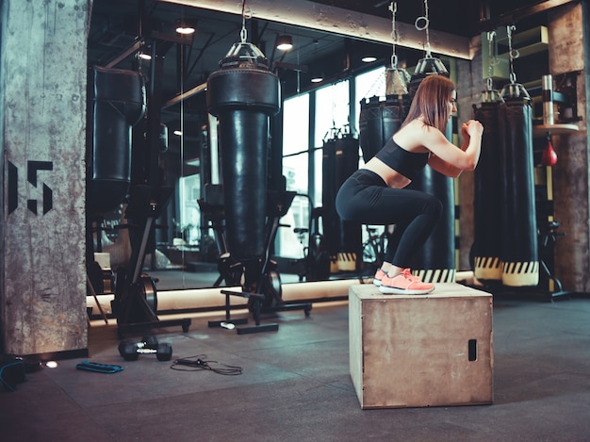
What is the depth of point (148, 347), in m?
3.968
